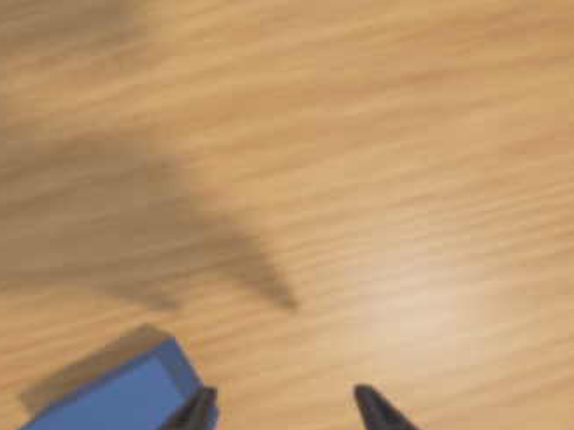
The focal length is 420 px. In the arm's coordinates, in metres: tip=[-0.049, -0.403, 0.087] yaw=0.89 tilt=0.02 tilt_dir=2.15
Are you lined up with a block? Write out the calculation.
Block: at (106, 422)
Going straight down, the gripper lands at: (284, 337)
Offset right in the picture ≈ -0.075 m
Offset up in the picture ≈ -0.026 m
Picture right, in the arm's axes = (cos(yaw), sin(yaw)) = (cos(0.89), sin(0.89)) = (0.629, 0.777)
Picture up, in the arm's axes = (-sin(yaw), cos(yaw)) = (-0.777, 0.629)
Move = offset right × picture right + offset up × picture up = -0.075 × (0.629, 0.777) + (-0.026) × (-0.777, 0.629) = (-0.027, -0.075) m
Goal = tip + move = (-0.049, -0.403) + (-0.027, -0.075) = (-0.076, -0.478) m
Distance to move = √((-0.027)² + (-0.075)²) = 0.080 m
Lined up (within 0.02 m)? 0.080 ≥ 0.02, so no
